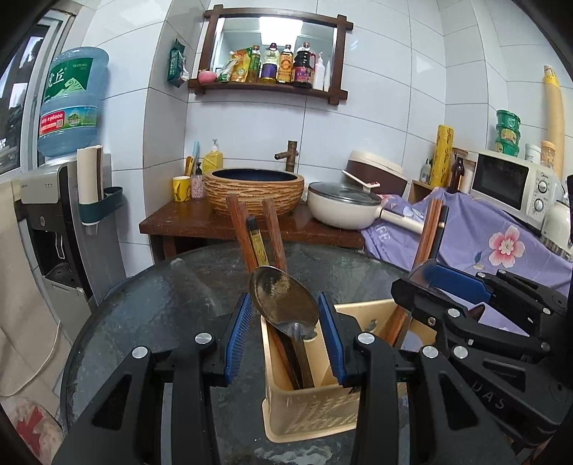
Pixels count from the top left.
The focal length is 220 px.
<question>i need the depth for the beige slotted utensil holder seen at column 308, row 411</question>
<answer>It's about 11 centimeters away.</answer>
<question>Is the metal spoon seen at column 283, row 297 set back farther from the camera than the white pan seen at column 340, row 207? Reply YES or NO.</question>
<answer>NO.</answer>
<question>How far off is the white pan seen at column 340, row 207 from the woven basin seen at column 254, row 190?</question>
<answer>Roughly 28 centimeters in a straight line.</answer>
<question>Distance, the beige slotted utensil holder seen at column 308, row 411 to the metal spoon seen at column 283, row 297?</question>
<answer>roughly 8 centimeters</answer>
